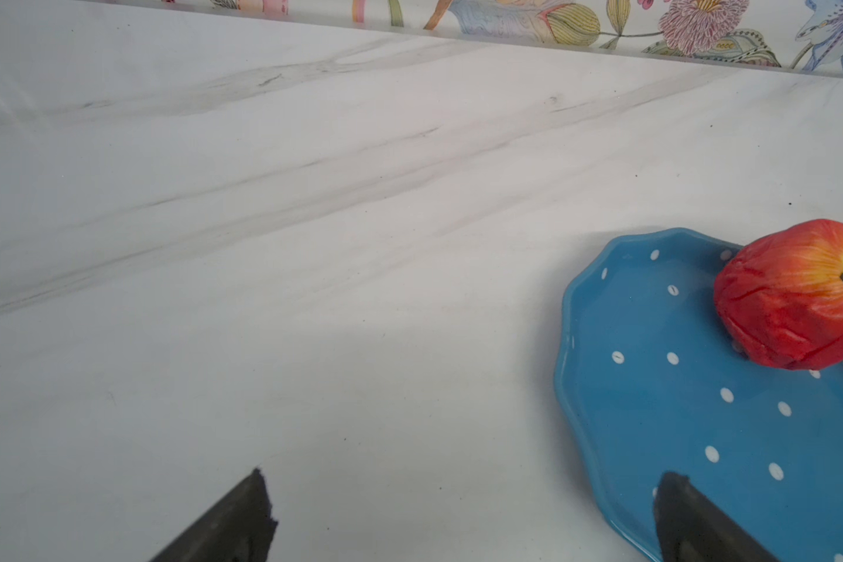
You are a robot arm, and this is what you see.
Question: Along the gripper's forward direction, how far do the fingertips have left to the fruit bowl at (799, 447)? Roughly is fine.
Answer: approximately 8 centimetres

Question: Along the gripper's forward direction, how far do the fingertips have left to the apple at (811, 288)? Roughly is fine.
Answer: approximately 9 centimetres

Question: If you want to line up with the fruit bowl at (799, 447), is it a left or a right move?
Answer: right

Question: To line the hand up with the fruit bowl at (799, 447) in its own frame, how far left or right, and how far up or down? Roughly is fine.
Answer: right by 17 centimetres and down by 8 centimetres

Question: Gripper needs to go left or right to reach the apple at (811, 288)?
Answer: right

